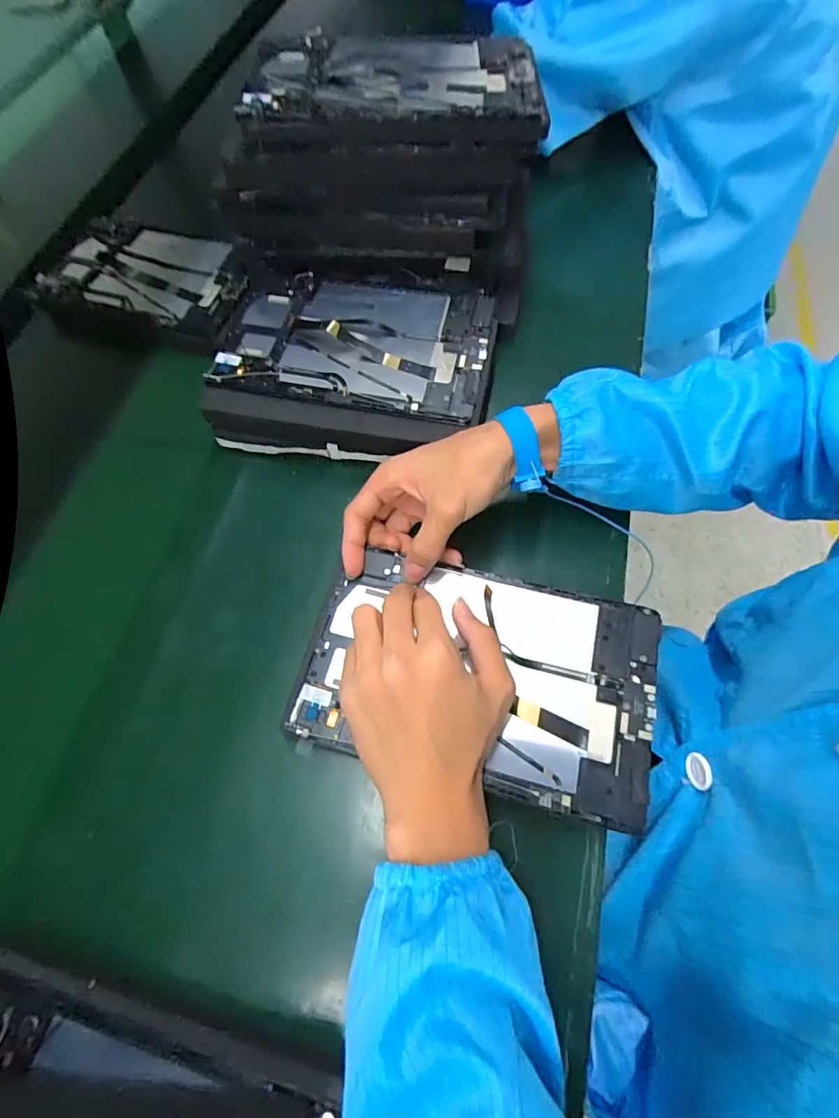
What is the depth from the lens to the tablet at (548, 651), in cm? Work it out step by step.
Edge pixels: (316, 632), (654, 727)
Physical size across the line of sight ~ 25.1 cm
Size in pixels = sqrt((654 - 316)**2 + (727 - 632)**2) = 351 px
Focal length ~ 480 px
Depth = focal length * physical size / size in pixels = 480 * 25.1 / 351 = 34.3 cm
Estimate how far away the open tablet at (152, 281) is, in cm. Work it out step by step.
Edge pixels: (36, 276), (229, 317)
Physical size across the line of sight ~ 22.1 cm
Size in pixels = sqrt((229 - 36)**2 + (317 - 276)**2) = 197 px
Depth = focal length * physical size / size in pixels = 480 * 22.1 / 197 = 53.8 cm
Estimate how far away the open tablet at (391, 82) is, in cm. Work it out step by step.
Edge pixels: (240, 94), (544, 100)
Physical size across the line of sight ~ 25.4 cm
Size in pixels = sqrt((544 - 240)**2 + (100 - 94)**2) = 304 px
Depth = focal length * physical size / size in pixels = 480 * 25.4 / 304 = 40.1 cm
